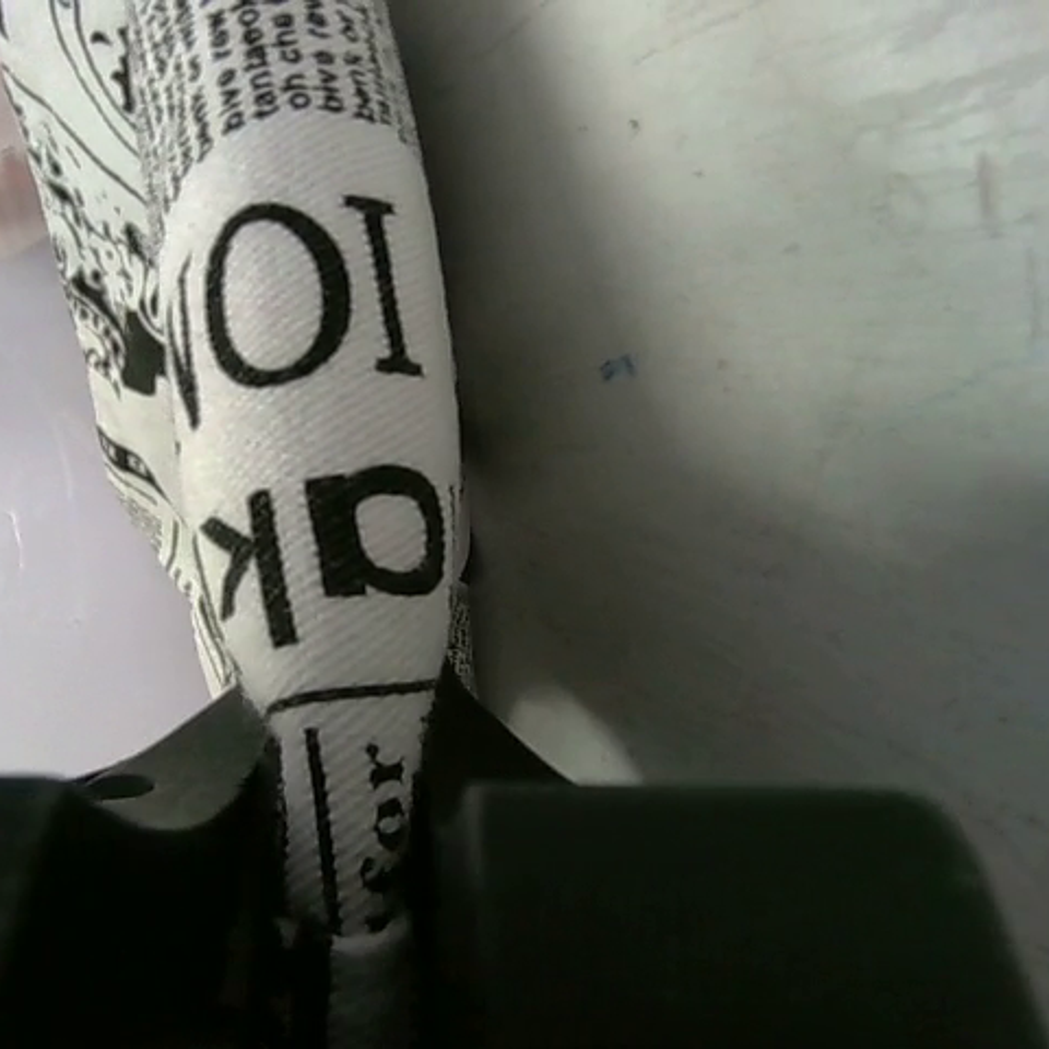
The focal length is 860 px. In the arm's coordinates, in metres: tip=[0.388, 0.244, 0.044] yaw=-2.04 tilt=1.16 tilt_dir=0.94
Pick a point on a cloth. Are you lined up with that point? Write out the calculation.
Cloth: at (228, 169)
Spot straight below the gripper: (503, 588)
Offset right in the picture: about 0.012 m (measured parallel to the ground, though from here the point appears left of the landing spot)
Offset up in the picture: about 0.085 m
Picture right, in the arm's axes = (cos(yaw), sin(yaw)) = (cos(-2.04), sin(-2.04)) = (-0.452, -0.892)
Picture up, in the arm's axes = (-sin(yaw), cos(yaw)) = (0.892, -0.452)
Move = offset right * picture right + offset up * picture up = 0.012 * (-0.452, -0.892) + 0.085 * (0.892, -0.452) = (0.070, -0.049) m
New position = tip + move = (0.388, 0.244) + (0.070, -0.049) = (0.458, 0.195) m
Distance to move = sqrt(0.070^2 + (-0.049)^2) = 0.085 m
Lined up (within 0.02 m)? 0.085 >= 0.02, so no
